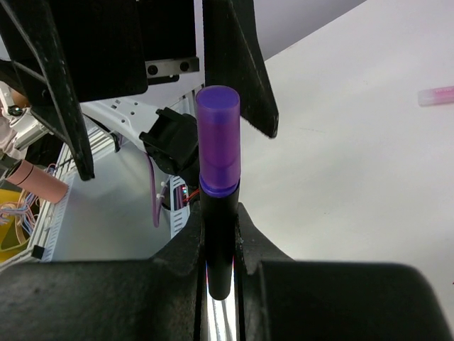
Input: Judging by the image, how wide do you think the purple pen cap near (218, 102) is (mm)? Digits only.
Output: 14
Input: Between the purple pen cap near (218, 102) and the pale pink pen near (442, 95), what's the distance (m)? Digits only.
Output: 0.422
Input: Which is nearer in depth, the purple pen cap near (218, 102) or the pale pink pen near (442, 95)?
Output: purple pen cap
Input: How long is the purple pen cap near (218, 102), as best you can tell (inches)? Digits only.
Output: 1.6
